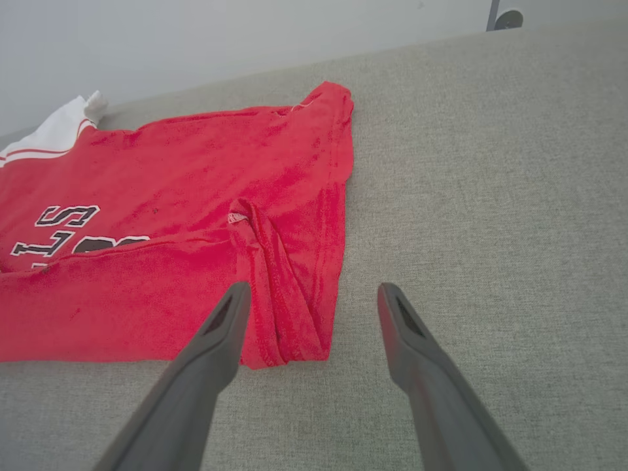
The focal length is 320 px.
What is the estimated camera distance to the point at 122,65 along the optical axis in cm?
55.6

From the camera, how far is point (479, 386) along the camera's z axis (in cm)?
17.0

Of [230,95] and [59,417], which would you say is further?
[230,95]

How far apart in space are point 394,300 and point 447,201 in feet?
0.492

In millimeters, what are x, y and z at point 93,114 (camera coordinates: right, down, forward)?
(-261, -144, 371)

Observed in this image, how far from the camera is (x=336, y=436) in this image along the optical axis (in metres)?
0.174

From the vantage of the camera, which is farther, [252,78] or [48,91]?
[48,91]

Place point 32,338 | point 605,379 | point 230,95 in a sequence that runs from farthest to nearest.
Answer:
point 230,95, point 32,338, point 605,379

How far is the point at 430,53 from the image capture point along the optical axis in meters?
0.328

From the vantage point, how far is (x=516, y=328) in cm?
17.9

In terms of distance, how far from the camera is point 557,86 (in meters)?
0.266

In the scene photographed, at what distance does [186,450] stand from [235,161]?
24.5cm

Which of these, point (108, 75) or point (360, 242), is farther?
point (108, 75)

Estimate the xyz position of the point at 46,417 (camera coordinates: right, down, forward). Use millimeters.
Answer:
(-184, 125, 212)

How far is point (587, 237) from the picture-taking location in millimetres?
196

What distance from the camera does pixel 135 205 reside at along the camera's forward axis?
0.902 ft

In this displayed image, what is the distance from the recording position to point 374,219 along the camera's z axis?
229 millimetres

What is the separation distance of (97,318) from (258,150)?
180mm

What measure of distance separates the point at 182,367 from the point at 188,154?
262 millimetres

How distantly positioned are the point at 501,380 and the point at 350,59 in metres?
0.333

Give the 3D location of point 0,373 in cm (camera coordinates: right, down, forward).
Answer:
(-24.2, 10.7, 23.5)

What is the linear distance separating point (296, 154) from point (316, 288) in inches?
4.42

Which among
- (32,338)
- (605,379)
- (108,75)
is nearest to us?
(605,379)
